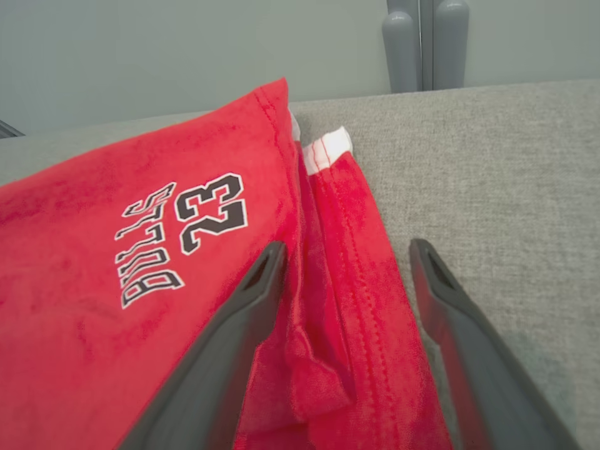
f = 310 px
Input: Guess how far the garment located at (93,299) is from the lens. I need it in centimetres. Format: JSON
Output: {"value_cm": 13.6}
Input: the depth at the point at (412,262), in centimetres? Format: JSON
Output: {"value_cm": 9.8}
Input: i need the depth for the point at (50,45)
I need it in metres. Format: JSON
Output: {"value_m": 0.542}
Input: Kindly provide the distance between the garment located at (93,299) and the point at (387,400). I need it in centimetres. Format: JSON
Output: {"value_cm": 12.3}
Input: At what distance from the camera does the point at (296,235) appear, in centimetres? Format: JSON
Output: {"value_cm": 11.5}
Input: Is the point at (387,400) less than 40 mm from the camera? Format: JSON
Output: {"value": false}
